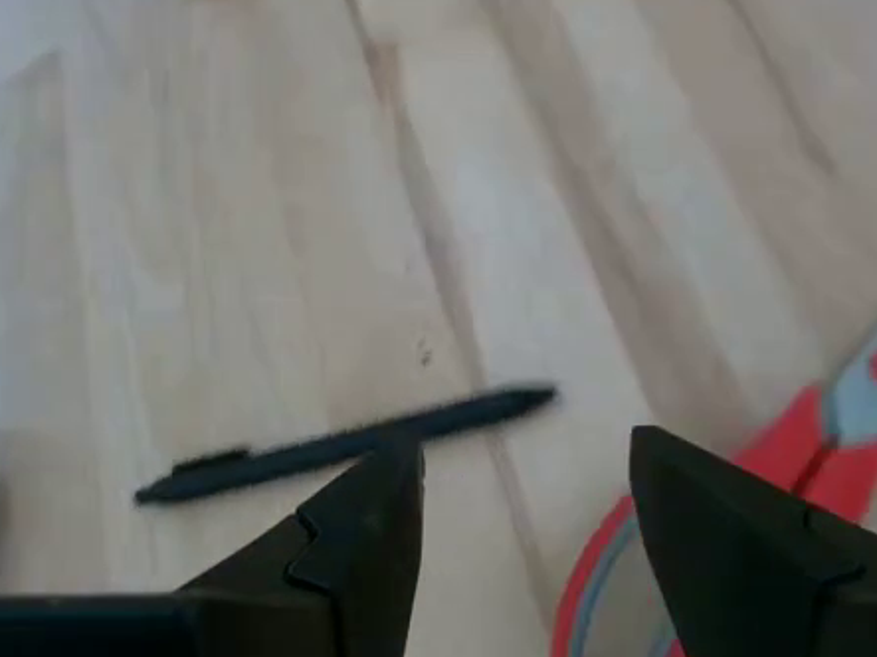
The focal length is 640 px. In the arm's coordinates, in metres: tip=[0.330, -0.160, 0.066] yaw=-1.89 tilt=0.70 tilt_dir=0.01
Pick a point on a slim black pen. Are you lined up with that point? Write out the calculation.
Slim black pen: pixel (351, 438)
Where the gripper would land if it went straight down: (570, 484)
Offset right in the picture ~ -0.066 m
Offset up in the picture ~ 0.015 m
Picture right, in the arm's axes = (cos(yaw), sin(yaw)) = (cos(-1.89), sin(-1.89)) = (-0.314, -0.949)
Picture up, in the arm's axes = (-sin(yaw), cos(yaw)) = (0.949, -0.314)
Move = offset right * picture right + offset up * picture up = -0.066 * (-0.314, -0.949) + 0.015 * (0.949, -0.314) = (0.035, 0.058) m
Goal = tip + move = (0.330, -0.160) + (0.035, 0.058) = (0.365, -0.102) m
Length of the move = sqrt(0.035**2 + 0.058**2) = 0.068 m
Lined up (within 0.02 m)? 0.068 >= 0.02, so no
